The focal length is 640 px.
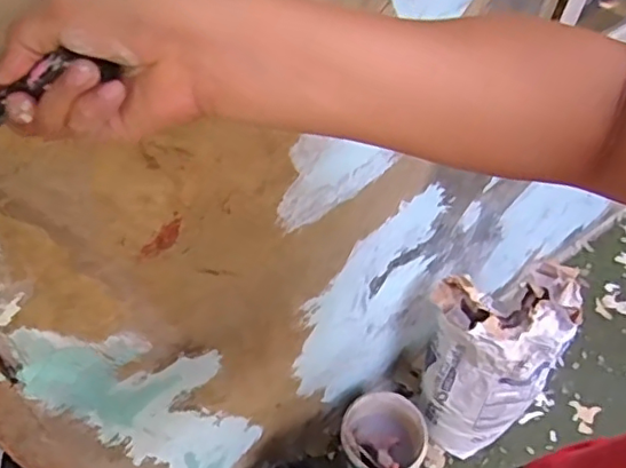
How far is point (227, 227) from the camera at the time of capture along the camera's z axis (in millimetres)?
674

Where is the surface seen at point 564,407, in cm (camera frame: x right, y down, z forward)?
(57.2, 39.5, 150.9)

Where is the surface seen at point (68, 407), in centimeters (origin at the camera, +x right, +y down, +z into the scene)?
(-27.2, 19.3, 70.6)

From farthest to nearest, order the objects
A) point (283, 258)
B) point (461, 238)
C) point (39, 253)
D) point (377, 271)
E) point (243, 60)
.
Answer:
point (461, 238), point (377, 271), point (283, 258), point (39, 253), point (243, 60)

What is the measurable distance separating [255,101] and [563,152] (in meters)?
0.178

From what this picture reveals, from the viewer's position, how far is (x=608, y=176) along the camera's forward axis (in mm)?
371

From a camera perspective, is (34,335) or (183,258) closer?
(34,335)

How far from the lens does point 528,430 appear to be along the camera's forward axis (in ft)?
4.871

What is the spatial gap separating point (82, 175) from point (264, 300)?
0.406 m

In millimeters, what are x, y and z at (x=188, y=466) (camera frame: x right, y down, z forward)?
(-212, 392, 1092)

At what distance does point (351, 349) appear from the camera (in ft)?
4.004

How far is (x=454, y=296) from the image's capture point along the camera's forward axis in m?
1.096

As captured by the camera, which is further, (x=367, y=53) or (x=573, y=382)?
(x=573, y=382)

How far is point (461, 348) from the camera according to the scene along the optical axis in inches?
44.22

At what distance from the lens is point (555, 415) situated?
1.500m

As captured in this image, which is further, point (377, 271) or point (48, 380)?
point (377, 271)

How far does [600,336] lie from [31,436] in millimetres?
1391

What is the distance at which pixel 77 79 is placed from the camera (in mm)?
306

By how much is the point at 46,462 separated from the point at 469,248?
80.7cm

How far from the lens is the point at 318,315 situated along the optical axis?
39.25 inches

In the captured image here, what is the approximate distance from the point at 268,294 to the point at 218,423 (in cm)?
31.5

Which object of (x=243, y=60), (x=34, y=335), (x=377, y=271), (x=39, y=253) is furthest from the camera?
(x=377, y=271)

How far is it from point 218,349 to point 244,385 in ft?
0.573
